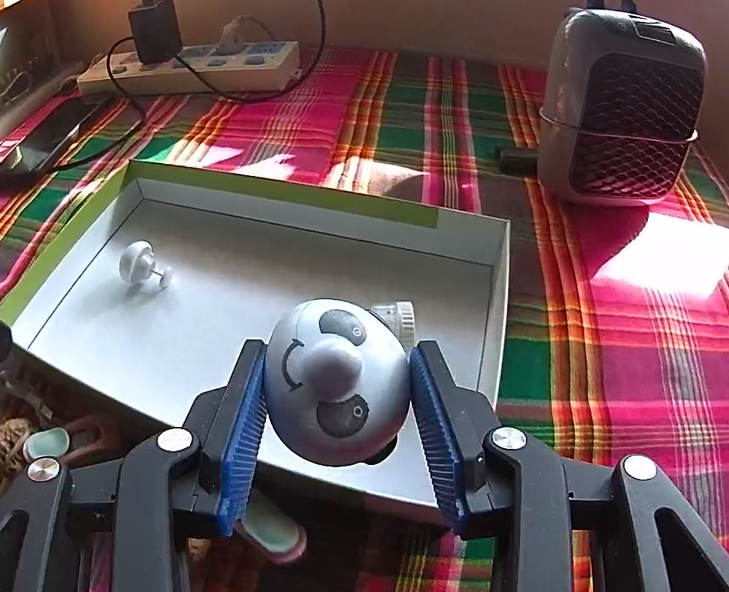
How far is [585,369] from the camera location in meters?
0.208

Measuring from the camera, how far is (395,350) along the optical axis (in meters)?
0.119

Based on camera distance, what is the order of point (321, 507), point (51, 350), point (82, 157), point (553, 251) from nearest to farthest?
1. point (321, 507)
2. point (51, 350)
3. point (553, 251)
4. point (82, 157)

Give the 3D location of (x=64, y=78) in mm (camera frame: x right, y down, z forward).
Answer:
(-416, -291, 467)

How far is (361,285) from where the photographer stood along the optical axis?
239mm

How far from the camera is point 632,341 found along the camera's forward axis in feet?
0.713

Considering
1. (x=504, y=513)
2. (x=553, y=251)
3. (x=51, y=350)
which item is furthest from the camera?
(x=553, y=251)

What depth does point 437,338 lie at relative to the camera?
21.9cm

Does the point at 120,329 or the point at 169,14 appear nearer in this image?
the point at 120,329

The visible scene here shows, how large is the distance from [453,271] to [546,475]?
0.180 m

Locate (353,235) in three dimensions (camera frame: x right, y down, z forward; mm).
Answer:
(-6, -35, 257)

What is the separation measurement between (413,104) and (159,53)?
0.899 feet

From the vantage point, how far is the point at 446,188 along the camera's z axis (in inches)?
11.50

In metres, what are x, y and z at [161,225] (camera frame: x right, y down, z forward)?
(-0.131, -0.044, 0.266)

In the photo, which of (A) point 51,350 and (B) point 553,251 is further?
(B) point 553,251

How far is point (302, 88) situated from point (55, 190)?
245 millimetres

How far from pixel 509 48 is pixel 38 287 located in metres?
0.490

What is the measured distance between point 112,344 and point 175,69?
0.309 meters

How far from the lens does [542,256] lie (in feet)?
0.843

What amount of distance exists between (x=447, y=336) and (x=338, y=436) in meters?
0.122

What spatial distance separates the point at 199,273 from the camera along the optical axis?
0.797ft

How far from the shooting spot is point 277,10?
0.433 meters
